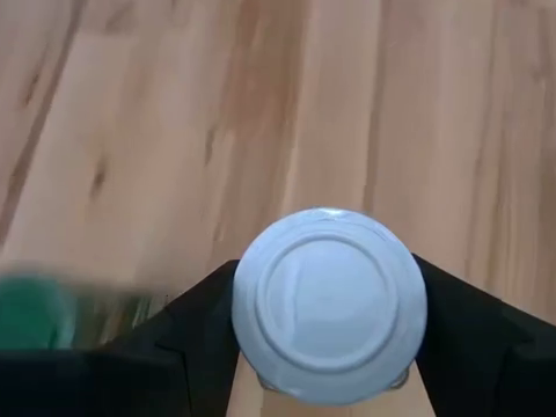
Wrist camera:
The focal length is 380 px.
Query: What is the true 3D distance from the spot at pixel (381, 366) to the spot at pixel (485, 285), in metres? Leave out the unit.
Result: 0.173
Query: What depth does the camera see the white-lidded jar seen at (329, 304) at, in metres? Leave out the unit.
Result: 0.082
Query: Work out how far the spot at pixel (64, 80) is from the white-lidded jar seen at (329, 304). (Unit: metres) Leave out the unit.
Result: 0.275
